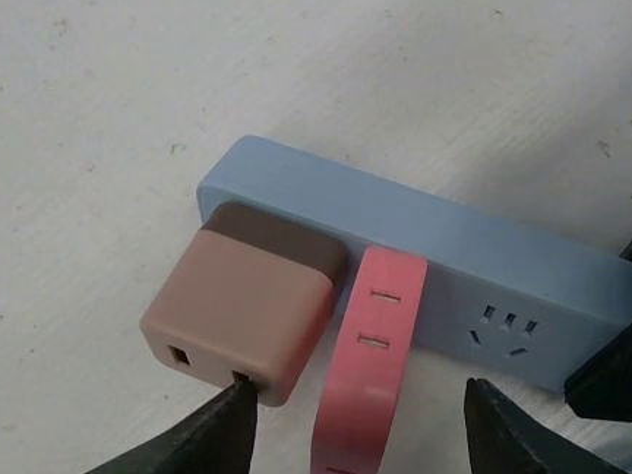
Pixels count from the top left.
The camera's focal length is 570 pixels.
Input: Taking image rows numbered from the bottom, is the row of the flat pink plug minus the row of the light blue power strip negative or positive?
Output: Negative
Input: Imagine showing someone this image flipped left-to-right; which object would they see farther right, the flat pink plug or the brownish pink adapter?
Output: The brownish pink adapter
Input: If the robot pushed the light blue power strip sideways toward the brownish pink adapter, would it push to the left or right, as seen by the camera?
Output: Left
Input: If you cropped rows off the top of the photo one at a time, which of the light blue power strip or the flat pink plug would disappear first?
Output: The light blue power strip
Input: Suppose a toss meant for the flat pink plug hit the light blue power strip instead. Did it go wide to the left or right of the target, as seen by the camera?
Output: Right
